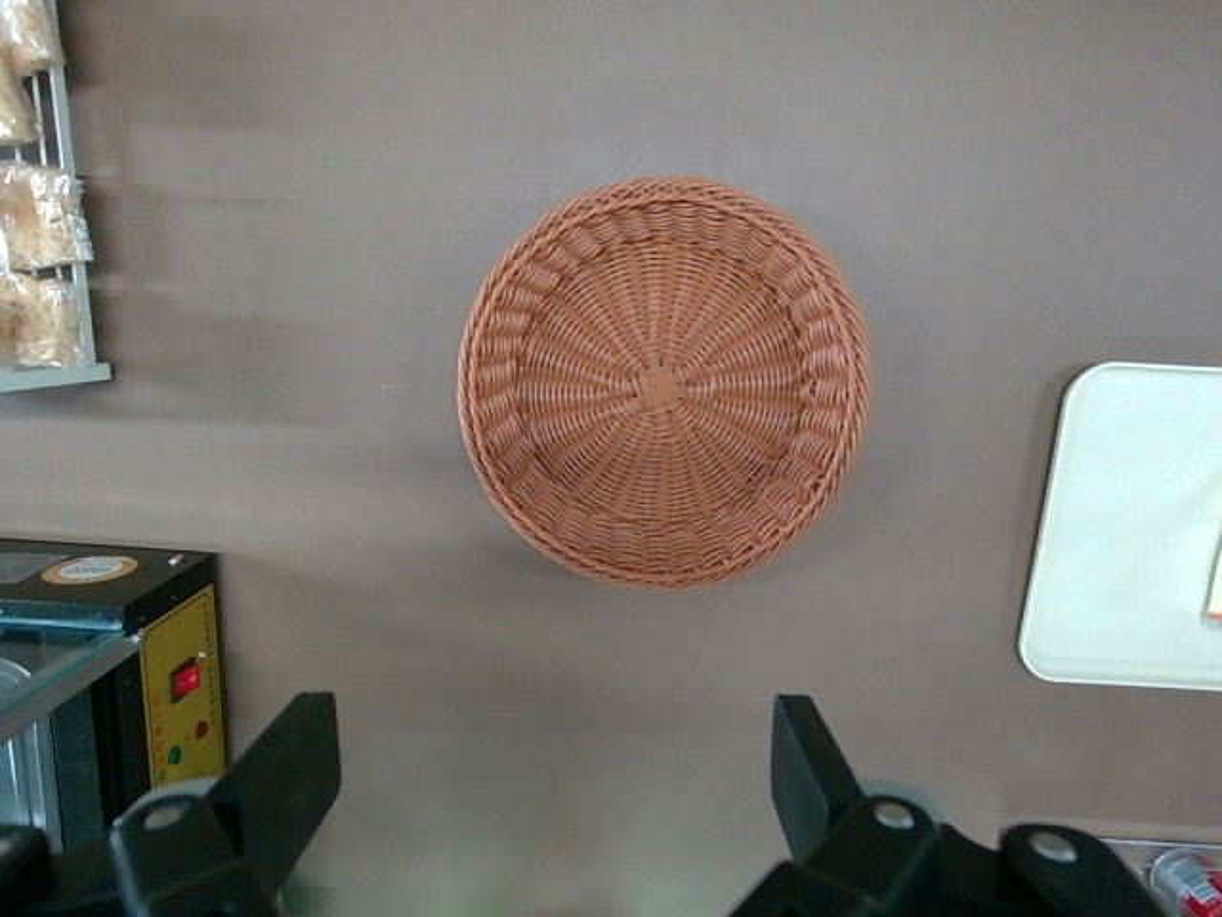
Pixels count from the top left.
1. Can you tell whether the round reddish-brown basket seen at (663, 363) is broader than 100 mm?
Yes
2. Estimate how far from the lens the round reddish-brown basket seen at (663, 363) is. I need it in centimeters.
Approximately 56.6 cm
